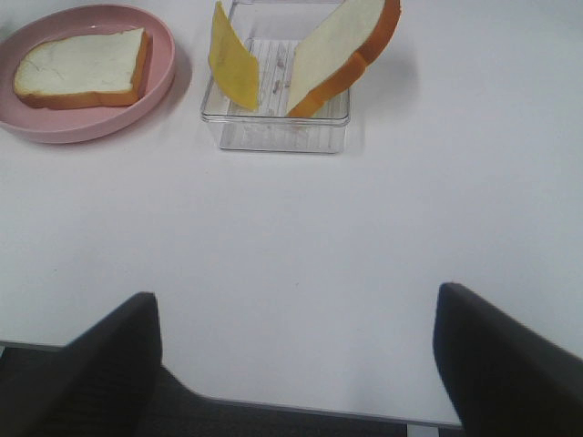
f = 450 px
In this picture, how far from the camera is the spot at [9, 78] in cm? No need to be exact. 50 cm
In this picture, how far from the camera is the plate at [91, 127] in cm? No need to be exact. 43 cm
In this picture, how far from the camera is the spot at [36, 57] in cm? No need to be exact. 49 cm
In this picture, how far from the camera is the spot at [28, 287] in cm? No need to be exact. 37 cm
In this picture, how far from the camera is the spot at [360, 176] in cm? No need to be exact. 41 cm
In this picture, how far from the camera is the spot at [102, 289] in cm? No need to be exact. 36 cm
So how far away from us is the spot at [497, 389] in this picture in cm? No need to be exact. 9 cm
how far the plate at [91, 127] from the spot at [28, 287]
Report lengths in cm. No need to be exact. 15 cm
